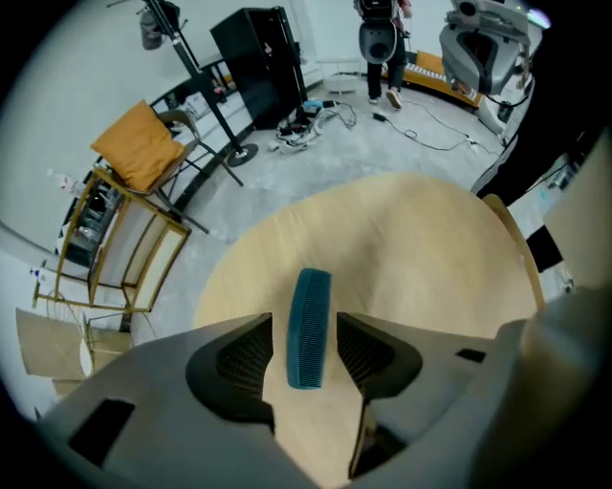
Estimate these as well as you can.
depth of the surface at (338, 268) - 0.149 meters
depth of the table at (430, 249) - 0.137 meters
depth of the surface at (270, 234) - 0.179 meters
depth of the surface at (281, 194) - 0.813 meters
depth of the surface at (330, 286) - 0.141 meters
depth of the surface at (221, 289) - 0.164 meters
